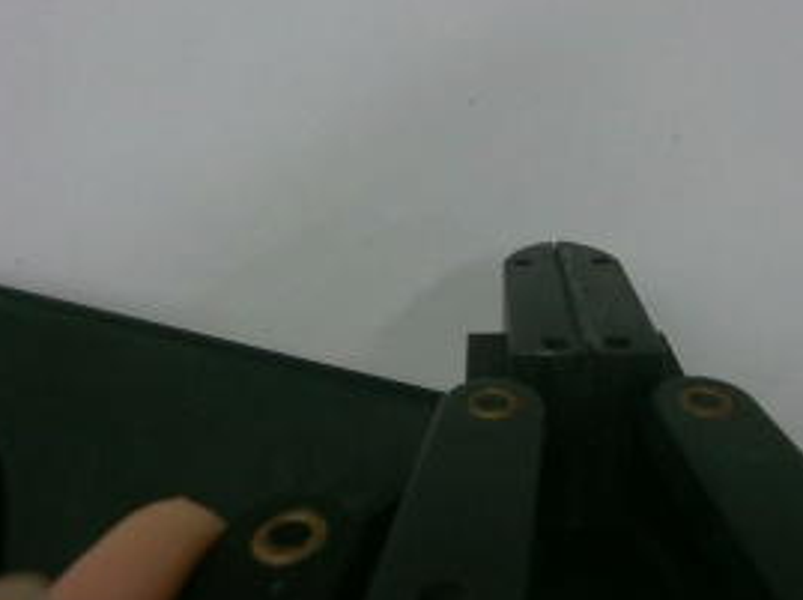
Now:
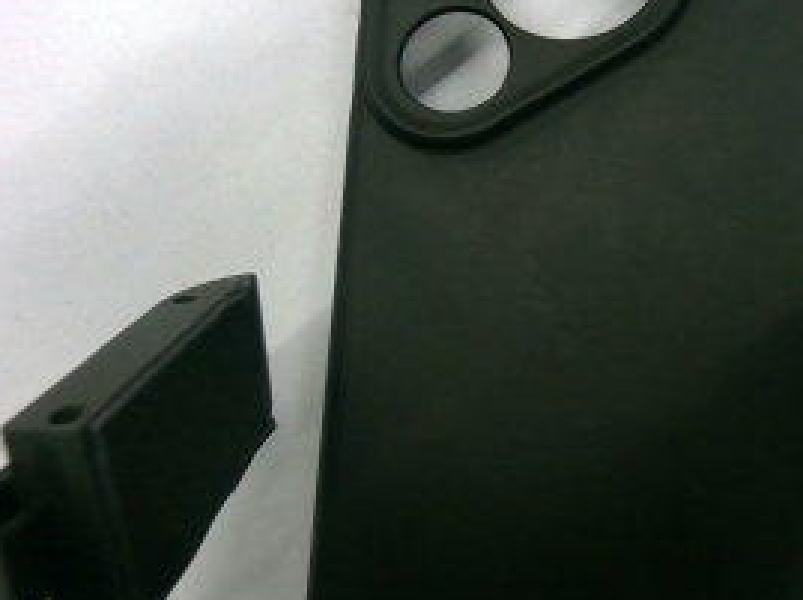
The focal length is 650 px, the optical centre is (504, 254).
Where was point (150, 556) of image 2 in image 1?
on the gripper
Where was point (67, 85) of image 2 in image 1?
out of view
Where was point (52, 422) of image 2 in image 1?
on the gripper
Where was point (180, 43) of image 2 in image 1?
out of view
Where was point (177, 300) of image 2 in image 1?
on the gripper
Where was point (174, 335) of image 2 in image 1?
on the gripper
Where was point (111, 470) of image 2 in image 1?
on the gripper
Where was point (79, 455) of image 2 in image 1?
on the gripper
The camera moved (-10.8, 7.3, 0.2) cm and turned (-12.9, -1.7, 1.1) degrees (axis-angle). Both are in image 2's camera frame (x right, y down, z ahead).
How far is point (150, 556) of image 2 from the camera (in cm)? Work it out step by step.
Same point in image 1: it moves with the camera, so can't triangulate
Estimated depth ~ 6.3 cm
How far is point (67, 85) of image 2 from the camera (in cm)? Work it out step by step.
Same point in image 1: out of view, so can't triangulate
Estimated depth ~ 12.0 cm
